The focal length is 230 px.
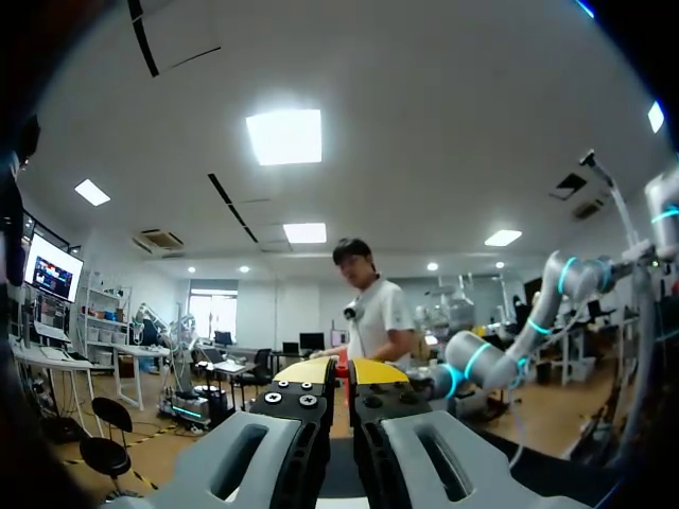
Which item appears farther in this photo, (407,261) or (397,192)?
(407,261)

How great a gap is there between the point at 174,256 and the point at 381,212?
398.3 cm

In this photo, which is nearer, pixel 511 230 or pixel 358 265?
pixel 358 265

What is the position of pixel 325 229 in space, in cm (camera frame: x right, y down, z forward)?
(-28.6, -47.3, 326.8)

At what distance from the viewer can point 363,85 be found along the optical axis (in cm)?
120.3

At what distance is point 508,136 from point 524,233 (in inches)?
122.26

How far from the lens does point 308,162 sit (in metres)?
1.951

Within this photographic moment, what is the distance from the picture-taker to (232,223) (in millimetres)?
2873

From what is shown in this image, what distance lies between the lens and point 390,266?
187.64 inches

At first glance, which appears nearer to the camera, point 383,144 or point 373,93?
point 373,93

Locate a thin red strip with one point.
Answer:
(342, 371)

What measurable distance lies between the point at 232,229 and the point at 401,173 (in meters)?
2.460

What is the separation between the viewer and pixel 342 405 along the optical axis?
2.978 metres

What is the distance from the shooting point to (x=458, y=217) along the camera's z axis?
304.9cm

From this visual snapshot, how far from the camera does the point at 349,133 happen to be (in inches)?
64.79

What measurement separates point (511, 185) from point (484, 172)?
0.597 m

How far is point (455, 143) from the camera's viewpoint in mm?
1698

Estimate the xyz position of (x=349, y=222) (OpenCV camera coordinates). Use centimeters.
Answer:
(6.8, -55.8, 312.9)
